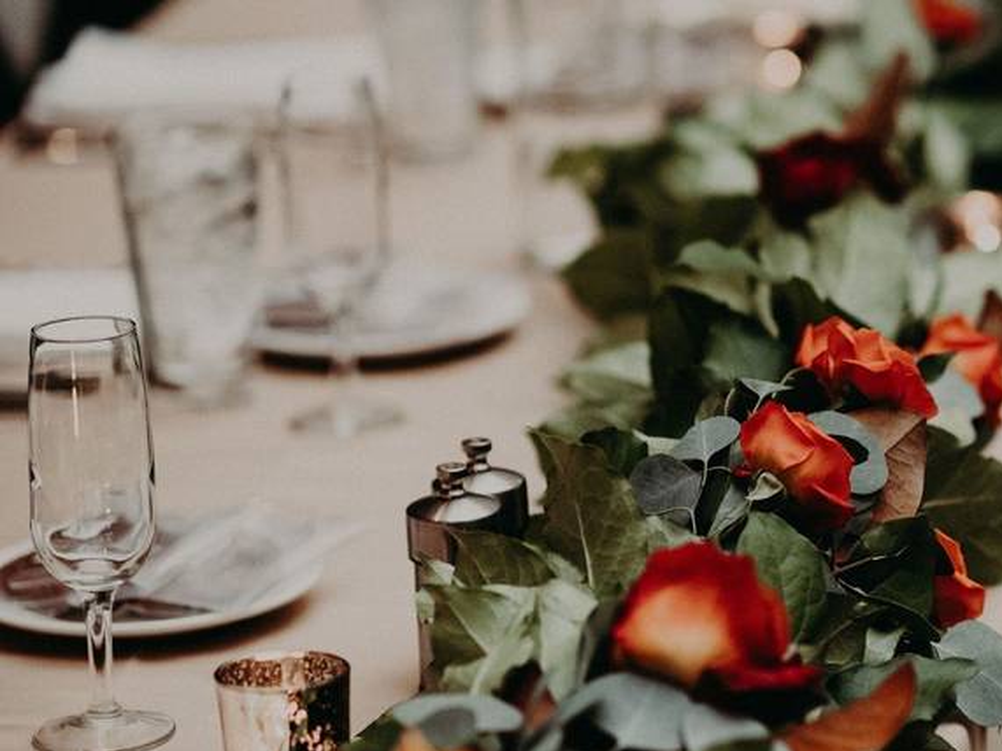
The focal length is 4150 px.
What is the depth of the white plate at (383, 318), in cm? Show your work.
Endpoints: (255, 332), (533, 305)
Real span ≈ 15.9 cm
Span in pixels = √((533 − 255)² + (332 − 305)²) = 279 px
Depth = focal length × real span ÷ span in pixels = 4150 × 15.9 ÷ 279 = 236.5 cm
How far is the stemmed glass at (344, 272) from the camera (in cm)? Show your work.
Endpoints: (287, 81), (307, 434)
Real span ≈ 18.7 cm
Span in pixels = √((307 − 287)² + (434 − 81)²) = 354 px
Depth = focal length × real span ÷ span in pixels = 4150 × 18.7 ÷ 354 = 219.2 cm
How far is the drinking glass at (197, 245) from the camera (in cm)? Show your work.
Endpoints: (193, 124), (197, 401)
Real span ≈ 14.6 cm
Span in pixels = √((197 − 193)² + (401 − 124)²) = 277 px
Depth = focal length × real span ÷ span in pixels = 4150 × 14.6 ÷ 277 = 218.7 cm
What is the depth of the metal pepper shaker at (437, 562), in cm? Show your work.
Endpoints: (496, 498), (419, 687)
Real span ≈ 8.6 cm
Span in pixels = √((496 − 419)² + (687 − 498)²) = 204 px
Depth = focal length × real span ÷ span in pixels = 4150 × 8.6 ÷ 204 = 175.0 cm
